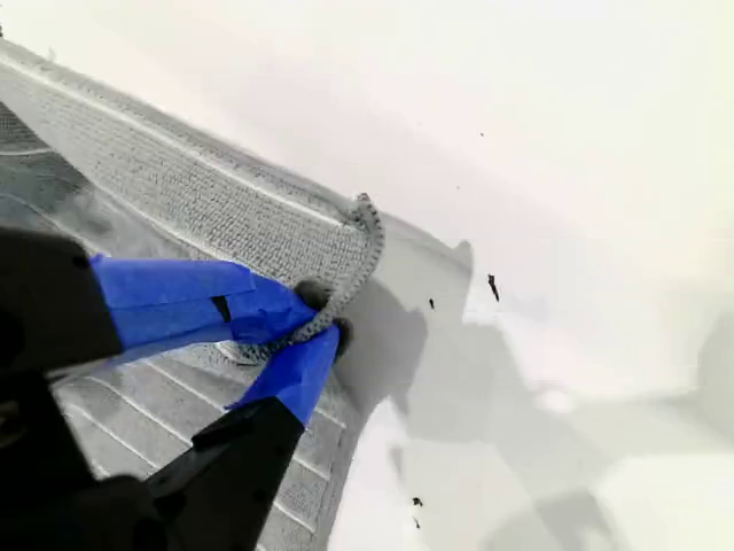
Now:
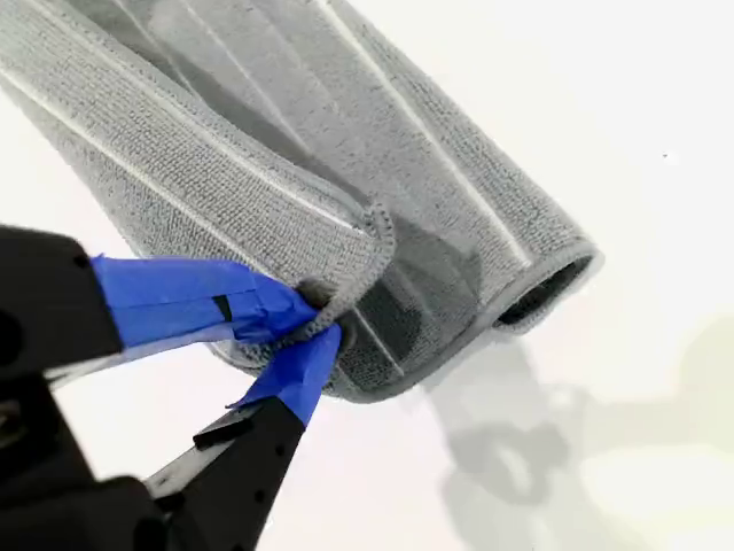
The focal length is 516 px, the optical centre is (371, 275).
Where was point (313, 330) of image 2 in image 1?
moved
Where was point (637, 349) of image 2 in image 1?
out of view
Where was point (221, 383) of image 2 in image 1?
out of view
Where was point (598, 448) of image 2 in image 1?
out of view
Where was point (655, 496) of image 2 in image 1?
out of view
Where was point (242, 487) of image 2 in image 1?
on the gripper
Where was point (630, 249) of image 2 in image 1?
out of view
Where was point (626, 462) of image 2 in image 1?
out of view
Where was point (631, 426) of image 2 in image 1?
out of view
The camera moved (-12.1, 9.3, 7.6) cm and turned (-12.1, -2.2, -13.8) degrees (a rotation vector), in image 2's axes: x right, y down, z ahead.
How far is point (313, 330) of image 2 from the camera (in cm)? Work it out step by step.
Match in image 1: it moved, so can't triangulate
Estimated depth: about 13.7 cm
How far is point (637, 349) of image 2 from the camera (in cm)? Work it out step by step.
Match in image 1: out of view, so can't triangulate
Estimated depth: about 17.5 cm
